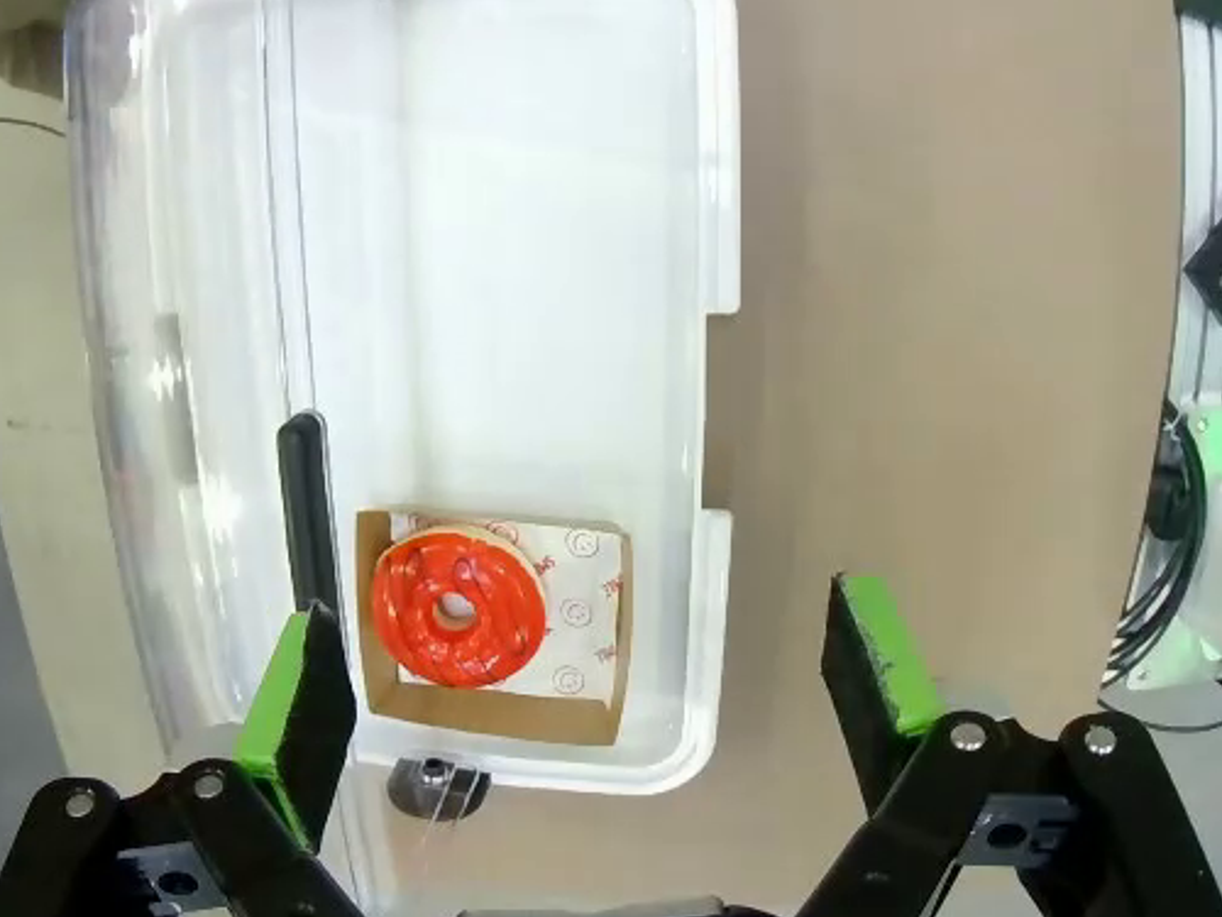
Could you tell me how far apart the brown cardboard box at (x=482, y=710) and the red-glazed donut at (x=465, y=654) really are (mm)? 45
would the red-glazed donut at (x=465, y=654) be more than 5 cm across Yes
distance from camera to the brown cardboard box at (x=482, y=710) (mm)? 468
